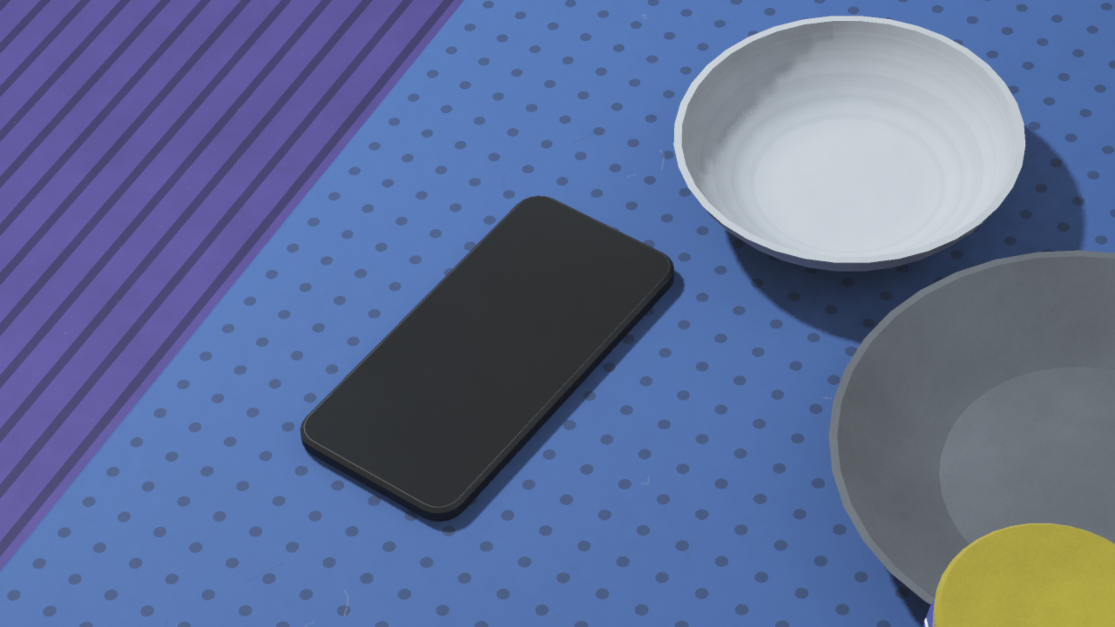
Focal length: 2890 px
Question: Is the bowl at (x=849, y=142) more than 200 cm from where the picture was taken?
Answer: no

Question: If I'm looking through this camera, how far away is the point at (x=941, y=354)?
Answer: Estimated at 108.4 cm.

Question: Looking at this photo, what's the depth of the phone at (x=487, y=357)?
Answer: Somewhere near 110.2 cm.

